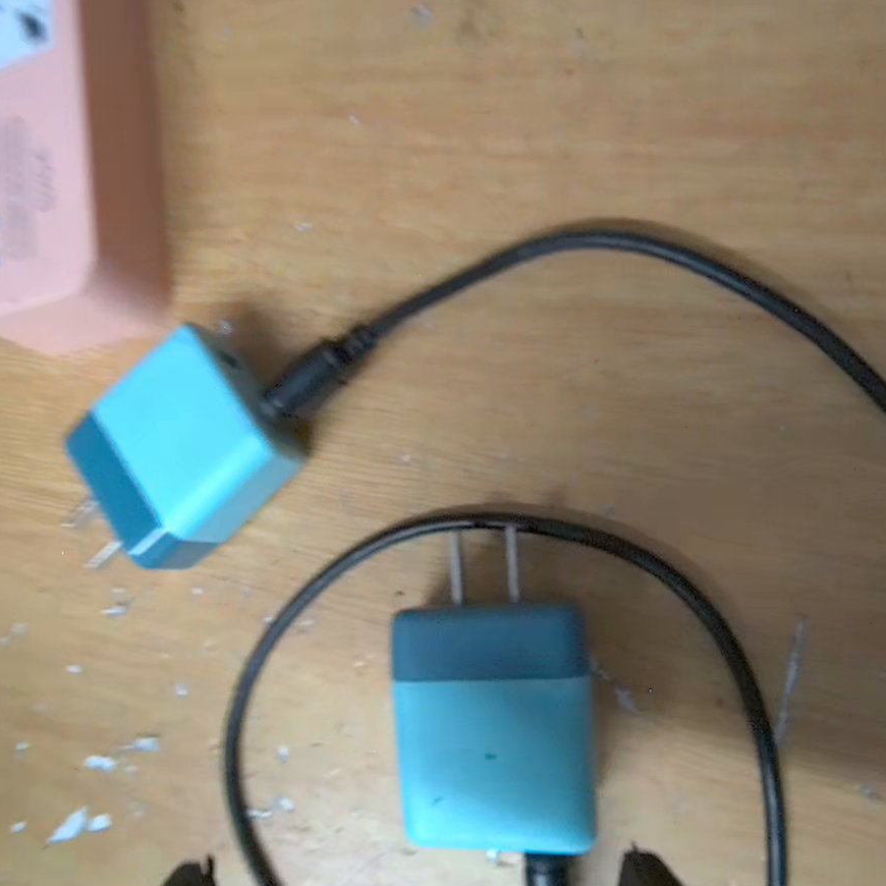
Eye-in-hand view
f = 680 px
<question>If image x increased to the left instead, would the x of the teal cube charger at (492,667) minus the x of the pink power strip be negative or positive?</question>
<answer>negative</answer>
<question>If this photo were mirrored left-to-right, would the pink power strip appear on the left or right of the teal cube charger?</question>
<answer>right</answer>
